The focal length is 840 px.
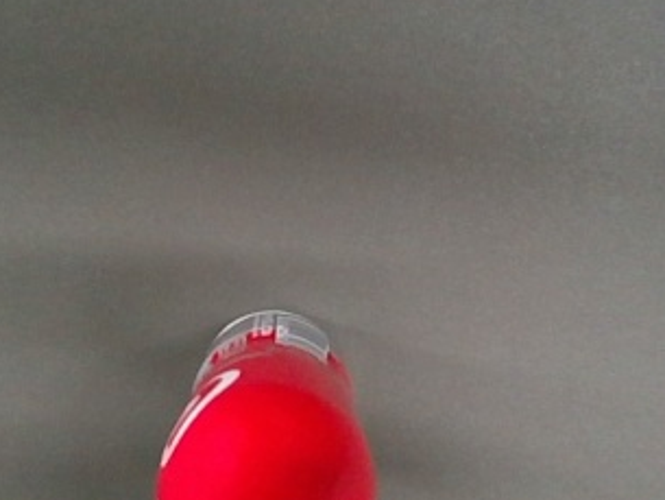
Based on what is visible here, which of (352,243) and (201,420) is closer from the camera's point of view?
(201,420)

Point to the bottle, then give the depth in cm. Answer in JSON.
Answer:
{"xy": [262, 474], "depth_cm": 17.0}

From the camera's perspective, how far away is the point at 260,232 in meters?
0.292

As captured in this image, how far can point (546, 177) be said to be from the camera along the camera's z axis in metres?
0.297

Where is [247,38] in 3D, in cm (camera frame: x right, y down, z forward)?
(-2.8, -7.1, 28.6)

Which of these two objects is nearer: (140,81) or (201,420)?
(201,420)

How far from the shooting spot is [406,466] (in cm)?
30.2

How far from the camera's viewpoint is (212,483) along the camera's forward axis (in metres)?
0.170

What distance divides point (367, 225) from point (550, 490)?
120 mm

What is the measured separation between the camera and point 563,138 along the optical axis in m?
0.297

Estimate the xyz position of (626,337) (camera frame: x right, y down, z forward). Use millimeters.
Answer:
(108, 32, 304)

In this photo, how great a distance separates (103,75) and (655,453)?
240mm

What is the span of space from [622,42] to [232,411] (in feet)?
0.646

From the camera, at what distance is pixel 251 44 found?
0.286 metres

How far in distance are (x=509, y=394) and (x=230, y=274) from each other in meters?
0.109

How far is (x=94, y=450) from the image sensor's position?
293 mm

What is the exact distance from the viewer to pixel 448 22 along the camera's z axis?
0.290m

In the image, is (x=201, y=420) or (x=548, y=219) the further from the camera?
(x=548, y=219)
